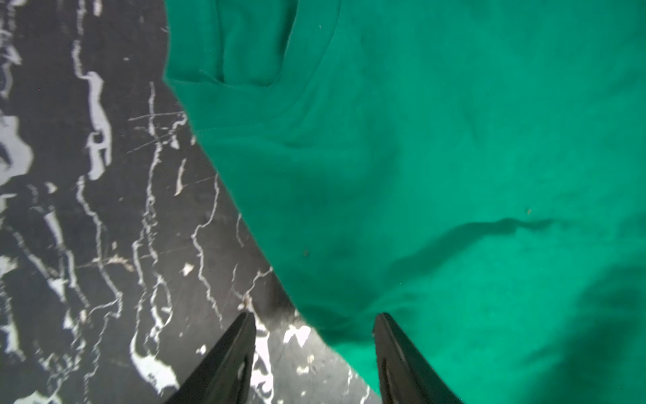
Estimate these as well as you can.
| gripper advance needed to reach the cloth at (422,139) | 4.6 centimeters |
| TCP line-up move for the cloth | right: 5.1 centimeters, then up: 6.2 centimeters |
